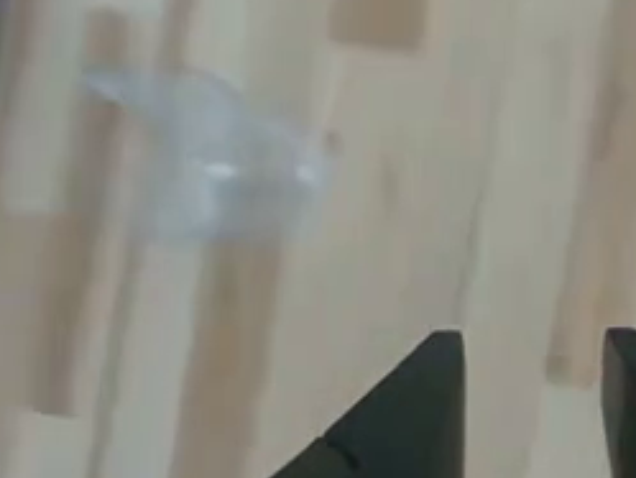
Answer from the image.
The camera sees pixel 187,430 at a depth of 436 mm.
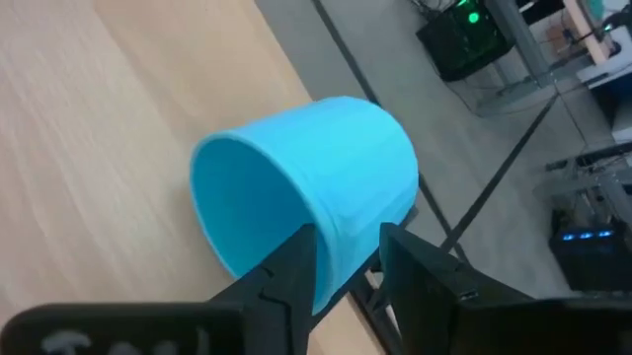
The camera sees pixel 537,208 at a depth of 2801 mm.
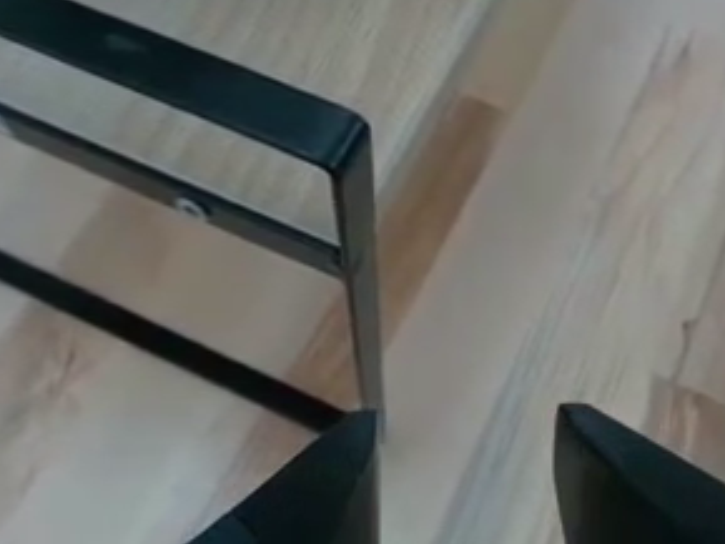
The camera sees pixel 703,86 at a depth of 355 mm.
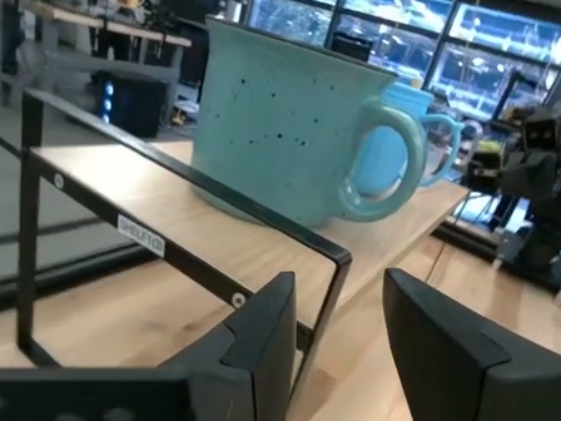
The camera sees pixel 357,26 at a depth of 3675 mm.
